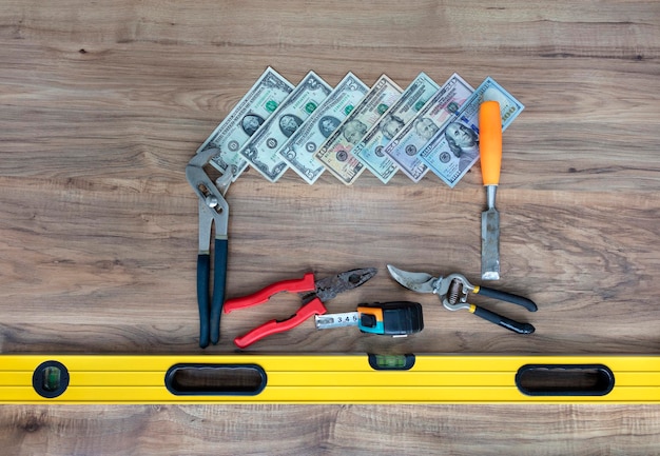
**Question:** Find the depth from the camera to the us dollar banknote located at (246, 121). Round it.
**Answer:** 106 cm

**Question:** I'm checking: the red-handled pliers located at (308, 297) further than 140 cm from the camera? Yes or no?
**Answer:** No

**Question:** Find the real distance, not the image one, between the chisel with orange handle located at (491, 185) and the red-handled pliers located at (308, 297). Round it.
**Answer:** 30 cm

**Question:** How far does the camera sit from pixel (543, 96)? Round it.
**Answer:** 108 cm

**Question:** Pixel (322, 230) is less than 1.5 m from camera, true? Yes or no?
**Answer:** Yes

